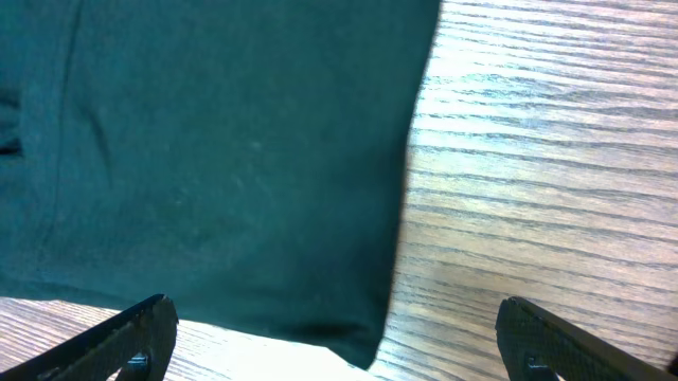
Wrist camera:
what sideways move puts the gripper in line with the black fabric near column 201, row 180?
75 mm to the left.

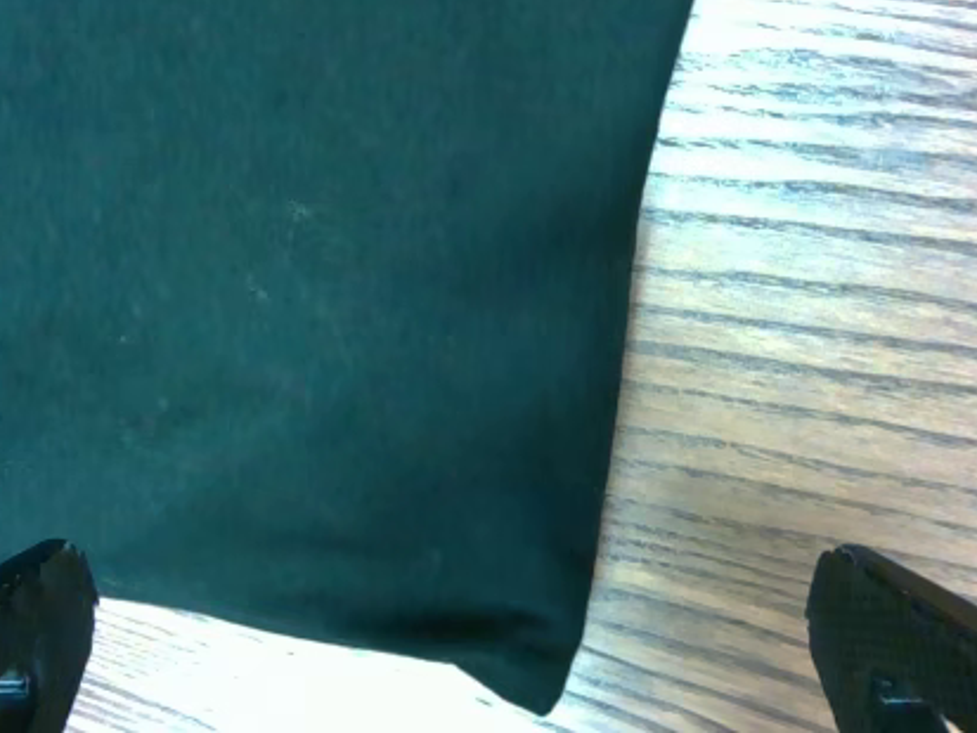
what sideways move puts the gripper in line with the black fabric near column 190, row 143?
64 mm to the left.

